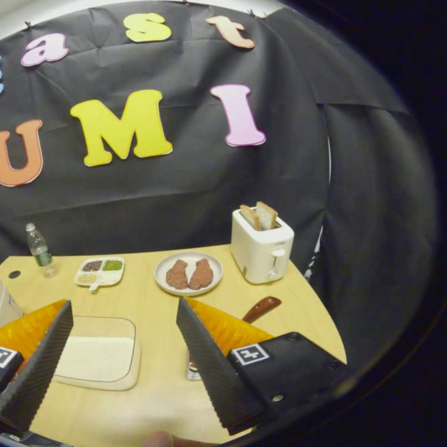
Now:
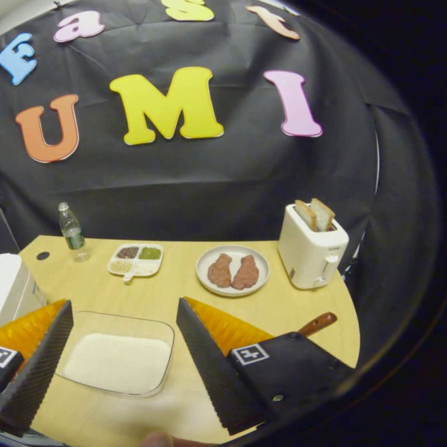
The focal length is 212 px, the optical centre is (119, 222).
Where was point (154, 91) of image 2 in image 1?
[109, 115]
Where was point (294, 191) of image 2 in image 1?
[242, 197]
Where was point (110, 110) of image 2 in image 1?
[70, 134]
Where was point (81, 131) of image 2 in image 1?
[44, 155]
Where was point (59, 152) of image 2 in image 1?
[24, 176]
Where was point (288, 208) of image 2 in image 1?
[235, 212]
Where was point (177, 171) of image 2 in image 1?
[132, 189]
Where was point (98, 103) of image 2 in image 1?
[60, 128]
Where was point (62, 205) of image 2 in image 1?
[29, 225]
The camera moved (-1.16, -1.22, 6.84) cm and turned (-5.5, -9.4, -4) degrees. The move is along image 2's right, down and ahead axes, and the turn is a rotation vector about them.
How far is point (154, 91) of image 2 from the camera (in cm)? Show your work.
Match in image 1: (109, 115)
Lens distortion: too large to triangulate
Estimated depth ≈ 61.1 cm
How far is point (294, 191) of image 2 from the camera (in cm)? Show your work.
Match in image 1: (242, 197)
Lens distortion: too large to triangulate
Estimated depth ≈ 57.4 cm
